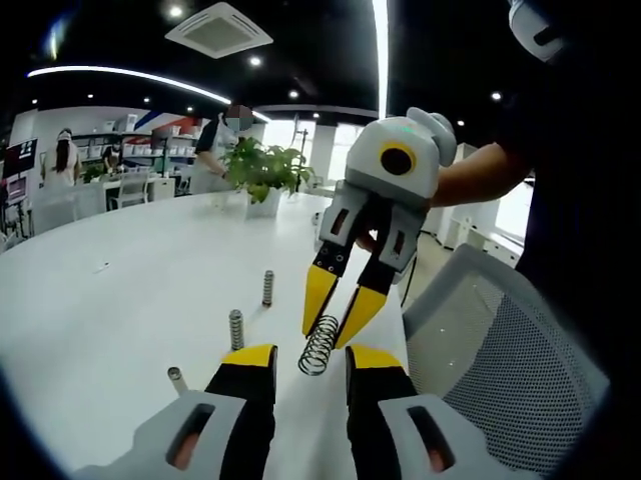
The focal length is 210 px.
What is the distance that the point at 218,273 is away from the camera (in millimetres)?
375

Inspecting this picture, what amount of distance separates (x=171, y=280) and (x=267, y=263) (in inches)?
8.23

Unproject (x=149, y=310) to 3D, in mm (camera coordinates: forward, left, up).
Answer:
(228, 244, -91)

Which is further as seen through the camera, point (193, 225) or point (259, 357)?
point (193, 225)

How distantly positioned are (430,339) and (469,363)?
10.4cm

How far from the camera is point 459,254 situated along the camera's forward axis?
0.292 m

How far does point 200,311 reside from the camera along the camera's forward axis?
26.4 centimetres

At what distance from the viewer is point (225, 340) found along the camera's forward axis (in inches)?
8.90

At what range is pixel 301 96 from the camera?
389.1 cm

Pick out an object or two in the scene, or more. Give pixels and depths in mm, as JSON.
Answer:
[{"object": "spring-fitted pin", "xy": [236, 328], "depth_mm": 206}, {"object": "bare pin", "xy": [177, 380], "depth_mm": 112}]

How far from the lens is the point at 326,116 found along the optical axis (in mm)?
4681

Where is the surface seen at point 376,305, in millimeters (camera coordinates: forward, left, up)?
(136, -40, -39)

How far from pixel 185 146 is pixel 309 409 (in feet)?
17.748

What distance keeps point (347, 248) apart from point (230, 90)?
529.1 cm

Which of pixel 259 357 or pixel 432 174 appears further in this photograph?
pixel 432 174

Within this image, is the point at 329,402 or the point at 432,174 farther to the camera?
the point at 329,402

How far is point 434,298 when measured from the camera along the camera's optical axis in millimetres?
310

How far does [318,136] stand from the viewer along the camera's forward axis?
497.3 cm
